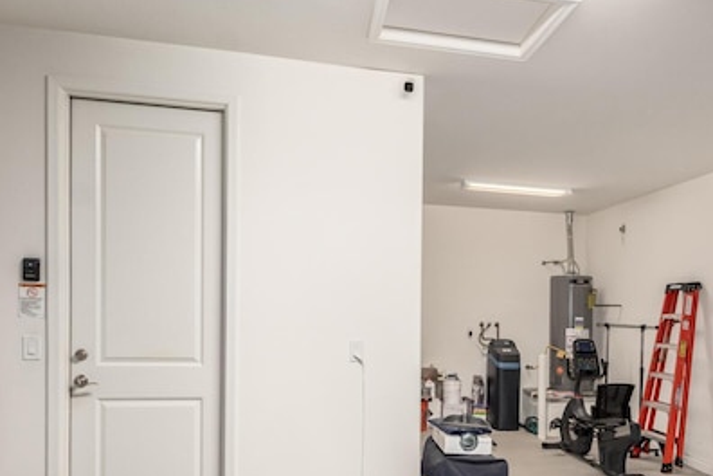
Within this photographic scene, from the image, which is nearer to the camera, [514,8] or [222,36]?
[514,8]

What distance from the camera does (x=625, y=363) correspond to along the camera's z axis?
6107mm

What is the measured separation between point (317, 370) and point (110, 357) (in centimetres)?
108

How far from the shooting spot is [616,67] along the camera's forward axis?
2.88 m

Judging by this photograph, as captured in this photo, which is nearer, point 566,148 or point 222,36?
point 222,36

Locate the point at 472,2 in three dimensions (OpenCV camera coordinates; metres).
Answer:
(0.52, -1.03, 2.42)

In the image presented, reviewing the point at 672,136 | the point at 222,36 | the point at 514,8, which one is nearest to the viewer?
the point at 514,8

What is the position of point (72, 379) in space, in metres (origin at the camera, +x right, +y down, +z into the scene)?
(-1.45, 0.74, 3.06)

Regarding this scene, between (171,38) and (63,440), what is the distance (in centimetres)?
213

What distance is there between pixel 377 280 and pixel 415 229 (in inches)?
14.7

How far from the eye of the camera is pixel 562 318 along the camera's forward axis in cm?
662

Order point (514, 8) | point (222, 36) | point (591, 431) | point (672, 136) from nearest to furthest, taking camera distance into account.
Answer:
point (514, 8)
point (222, 36)
point (672, 136)
point (591, 431)

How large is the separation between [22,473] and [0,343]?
65 centimetres

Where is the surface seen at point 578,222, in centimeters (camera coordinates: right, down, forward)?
(309, -21, 727)

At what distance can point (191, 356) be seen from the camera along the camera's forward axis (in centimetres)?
312

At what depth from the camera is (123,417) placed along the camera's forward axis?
307 cm

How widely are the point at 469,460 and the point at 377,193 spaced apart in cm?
195

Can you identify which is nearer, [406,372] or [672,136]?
[406,372]

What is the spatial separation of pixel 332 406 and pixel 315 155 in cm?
142

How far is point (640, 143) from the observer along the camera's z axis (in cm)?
414

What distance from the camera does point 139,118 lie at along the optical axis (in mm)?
3198

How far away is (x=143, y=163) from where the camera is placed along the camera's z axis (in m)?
3.18

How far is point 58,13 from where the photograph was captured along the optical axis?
2.88m
